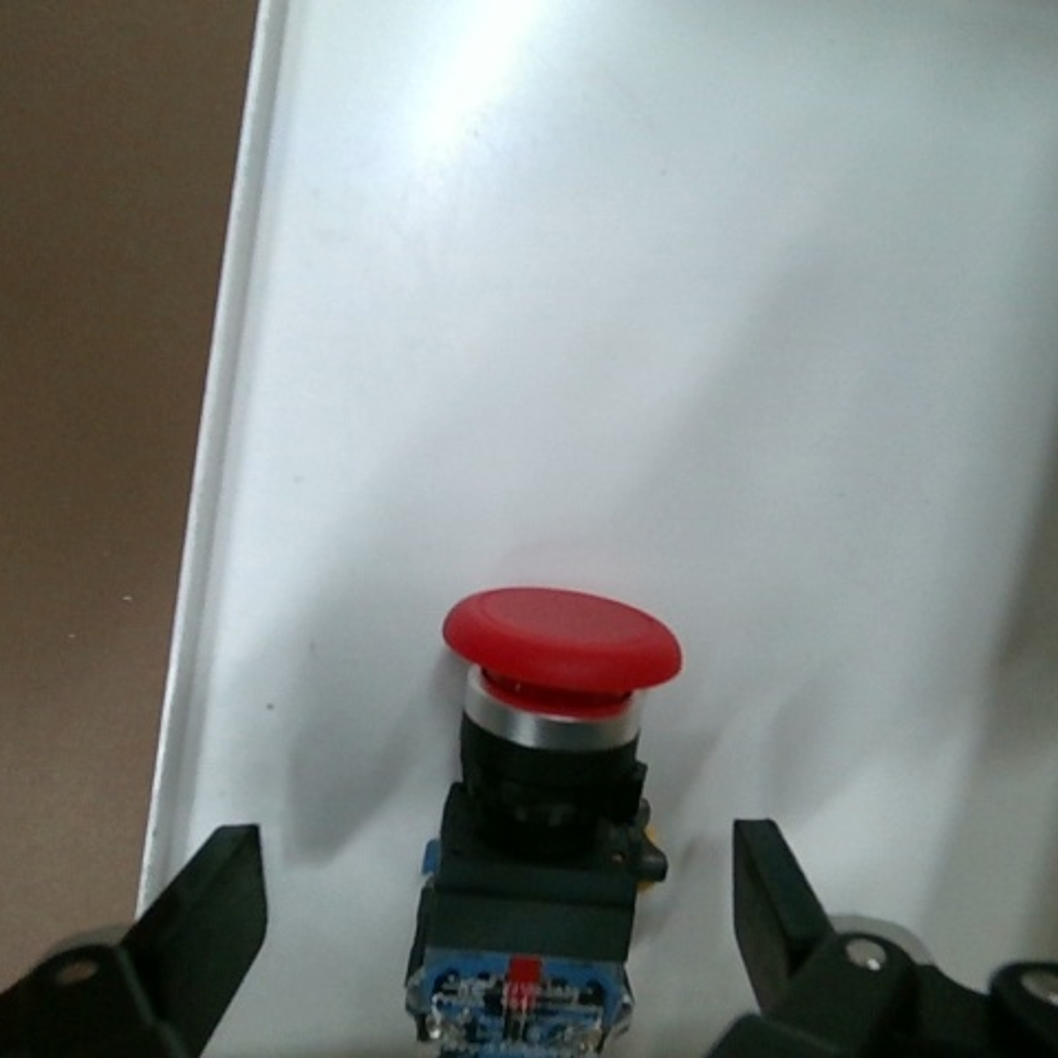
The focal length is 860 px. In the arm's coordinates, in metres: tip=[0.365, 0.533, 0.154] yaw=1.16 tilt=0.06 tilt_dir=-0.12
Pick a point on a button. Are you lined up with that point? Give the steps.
Button: at (530, 851)
Spot straight below the gripper: (497, 843)
Offset right in the image ≈ 0.006 m
Offset up in the image ≈ 0.014 m
Image right, in the arm's axes = (cos(yaw), sin(yaw)) = (cos(1.16), sin(1.16)) = (0.399, 0.917)
Image up, in the arm's axes = (-sin(yaw), cos(yaw)) = (-0.917, 0.399)
Move = offset right * image right + offset up * image up = 0.006 * (0.399, 0.917) + 0.014 * (-0.917, 0.399) = (-0.010, 0.011) m
Goal = tip + move = (0.365, 0.533) + (-0.010, 0.011) = (0.355, 0.544) m
Length of the move = sqrt((-0.010)^2 + 0.011^2) = 0.015 m
Lined up (within 0.02 m)? 0.015 < 0.02, so yes
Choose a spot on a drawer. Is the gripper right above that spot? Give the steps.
Drawer: at (770, 333)
Spot straight below the gripper: (497, 843)
Offset right in the image ≈ 0.052 m
Offset up in the image ≈ 0.094 m
Image right, in the arm's axes = (cos(yaw), sin(yaw)) = (cos(1.16), sin(1.16)) = (0.399, 0.917)
Image up, in the arm's axes = (-sin(yaw), cos(yaw)) = (-0.917, 0.399)
Move = offset right * image right + offset up * image up = 0.052 * (0.399, 0.917) + 0.094 * (-0.917, 0.399) = (-0.065, 0.085) m
Goal = tip + move = (0.365, 0.533) + (-0.065, 0.085) = (0.300, 0.618) m
Length of the move = sqrt((-0.065)^2 + 0.085^2) = 0.107 m
Lined up (within 0.02 m)? 0.107 >= 0.02, so no
